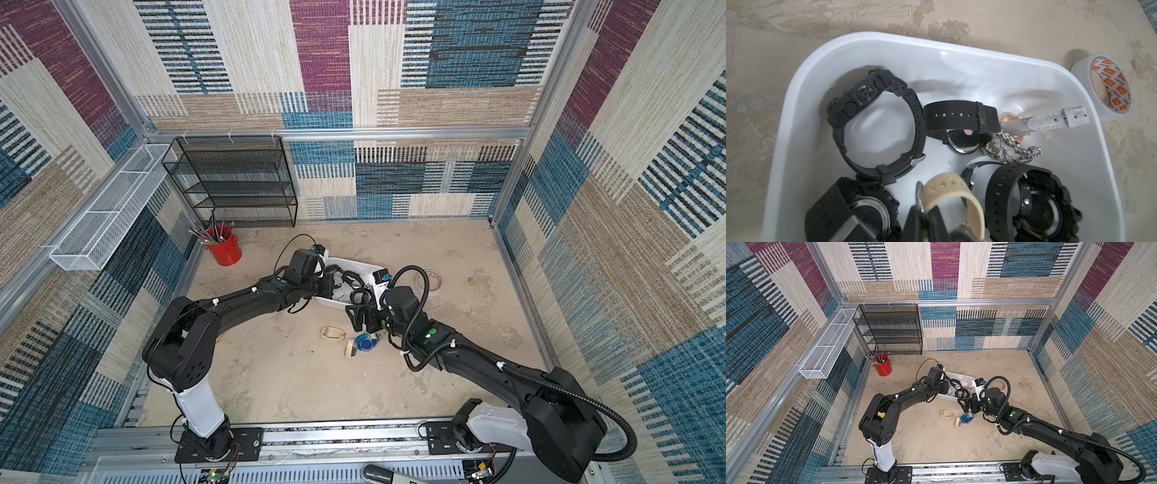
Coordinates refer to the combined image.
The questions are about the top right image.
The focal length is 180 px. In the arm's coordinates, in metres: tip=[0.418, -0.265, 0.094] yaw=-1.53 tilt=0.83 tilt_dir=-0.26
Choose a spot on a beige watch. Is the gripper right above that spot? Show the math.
Beige watch: at (972, 205)
Going straight down, the gripper lands at: (925, 212)
Offset right in the image ≈ 0.030 m
Offset up in the image ≈ 0.001 m
Image right, in the arm's axes = (cos(yaw), sin(yaw)) = (cos(-1.53), sin(-1.53)) = (0.041, -0.999)
Image up, in the arm's axes = (-sin(yaw), cos(yaw)) = (0.999, 0.041)
Move = offset right × image right + offset up × image up = 0.030 × (0.041, -0.999) + 0.001 × (0.999, 0.041) = (0.002, -0.030) m
Goal = tip + move = (0.418, -0.265) + (0.002, -0.030) = (0.420, -0.295) m
Length of the move = √(0.002² + (-0.030)²) = 0.030 m
Lined up (within 0.02 m)? 0.030 ≥ 0.02, so no
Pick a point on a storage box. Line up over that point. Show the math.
Storage box: at (870, 36)
Going straight down, the gripper lands at: (925, 212)
Offset right in the image ≈ -0.035 m
Offset up in the image ≈ 0.094 m
Image right, in the arm's axes = (cos(yaw), sin(yaw)) = (cos(-1.53), sin(-1.53)) = (0.041, -0.999)
Image up, in the arm's axes = (-sin(yaw), cos(yaw)) = (0.999, 0.041)
Move = offset right × image right + offset up × image up = -0.035 × (0.041, -0.999) + 0.094 × (0.999, 0.041) = (0.092, 0.039) m
Goal = tip + move = (0.418, -0.265) + (0.092, 0.039) = (0.510, -0.226) m
Length of the move = √(0.092² + 0.039²) = 0.100 m
Lined up before the move (within 0.02 m)? 0.100 ≥ 0.02, so no
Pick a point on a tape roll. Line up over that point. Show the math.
Tape roll: at (1104, 87)
Going straight down, the gripper lands at: (925, 212)
Offset right in the image ≈ 0.314 m
Offset up in the image ≈ 0.135 m
Image right, in the arm's axes = (cos(yaw), sin(yaw)) = (cos(-1.53), sin(-1.53)) = (0.041, -0.999)
Image up, in the arm's axes = (-sin(yaw), cos(yaw)) = (0.999, 0.041)
Move = offset right × image right + offset up × image up = 0.314 × (0.041, -0.999) + 0.135 × (0.999, 0.041) = (0.148, -0.308) m
Goal = tip + move = (0.418, -0.265) + (0.148, -0.308) = (0.566, -0.573) m
Length of the move = √(0.148² + (-0.308)²) = 0.342 m
Lined up before the move (within 0.02 m)? 0.342 ≥ 0.02, so no
